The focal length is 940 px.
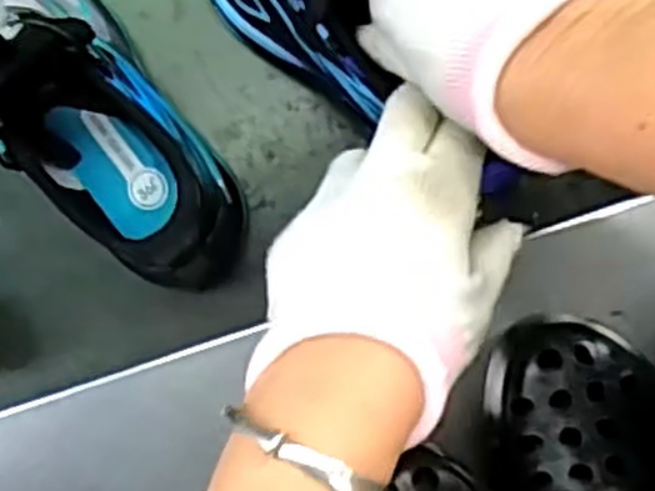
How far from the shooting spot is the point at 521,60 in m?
0.298

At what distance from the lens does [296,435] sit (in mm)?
281

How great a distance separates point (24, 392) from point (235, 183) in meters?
0.157

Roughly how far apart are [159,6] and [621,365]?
0.910 feet

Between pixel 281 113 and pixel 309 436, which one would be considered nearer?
pixel 309 436

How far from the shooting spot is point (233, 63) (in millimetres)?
478

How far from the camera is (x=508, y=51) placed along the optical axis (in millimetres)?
300

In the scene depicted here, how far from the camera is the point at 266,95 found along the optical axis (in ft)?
1.562

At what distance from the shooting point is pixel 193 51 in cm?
47.8

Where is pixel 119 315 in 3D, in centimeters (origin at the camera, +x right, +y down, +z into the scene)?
(-10.9, 3.6, 47.9)

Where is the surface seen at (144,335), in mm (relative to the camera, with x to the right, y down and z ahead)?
(-95, 47, 478)

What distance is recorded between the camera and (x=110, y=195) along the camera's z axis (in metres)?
0.441

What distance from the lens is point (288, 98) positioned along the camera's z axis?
47.6 cm

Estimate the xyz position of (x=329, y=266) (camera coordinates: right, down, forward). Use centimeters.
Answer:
(0.0, 0.7, 32.8)

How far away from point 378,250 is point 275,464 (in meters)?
0.083

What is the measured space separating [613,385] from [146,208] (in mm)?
217

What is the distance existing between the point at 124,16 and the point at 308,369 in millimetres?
258

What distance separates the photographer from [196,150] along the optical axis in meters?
0.433

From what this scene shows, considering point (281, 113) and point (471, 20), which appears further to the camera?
point (281, 113)

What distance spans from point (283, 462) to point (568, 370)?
14.3cm
